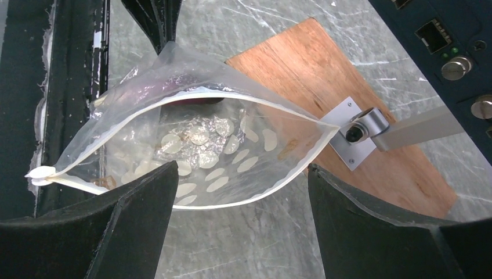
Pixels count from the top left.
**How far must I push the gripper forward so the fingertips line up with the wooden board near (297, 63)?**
312 mm.

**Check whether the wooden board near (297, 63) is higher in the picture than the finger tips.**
Yep.

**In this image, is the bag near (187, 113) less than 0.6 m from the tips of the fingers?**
Yep.

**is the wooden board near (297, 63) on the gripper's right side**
Yep.

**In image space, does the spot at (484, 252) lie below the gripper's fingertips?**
Yep.

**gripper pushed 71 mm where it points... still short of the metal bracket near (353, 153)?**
Yep.

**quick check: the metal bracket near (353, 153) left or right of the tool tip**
Right.

